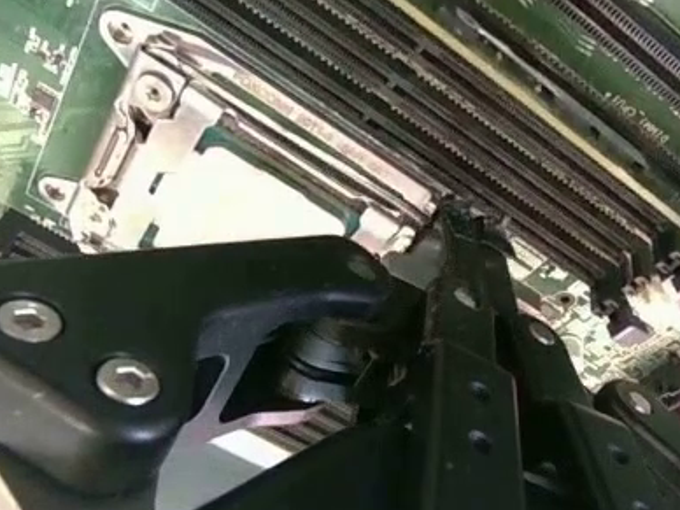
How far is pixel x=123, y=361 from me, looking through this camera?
7.4 centimeters.

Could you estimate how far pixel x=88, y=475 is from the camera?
6.9 centimeters.

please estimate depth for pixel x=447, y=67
14.5 centimeters.

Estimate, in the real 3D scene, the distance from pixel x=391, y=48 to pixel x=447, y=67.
1.2 centimeters.

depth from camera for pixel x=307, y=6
14.4 centimeters.

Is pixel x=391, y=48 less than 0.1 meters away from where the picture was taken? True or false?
False.

